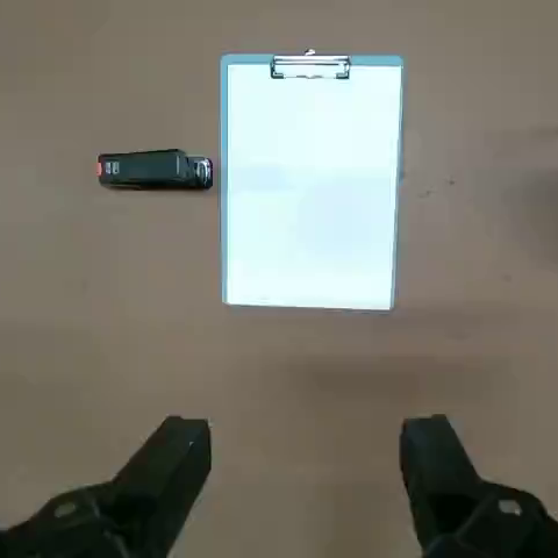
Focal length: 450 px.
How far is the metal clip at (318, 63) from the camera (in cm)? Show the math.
Physical size ≈ 9.5 cm
Endpoints: (271, 63), (350, 63)
Size in pixels = 350 − 271 = 79 px
Distance from the camera = focal length × physical size / size in pixels = 450 × 9.5 / 79 = 54.1 cm
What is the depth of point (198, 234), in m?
0.574
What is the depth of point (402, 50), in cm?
53.2
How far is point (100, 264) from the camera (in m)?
0.586
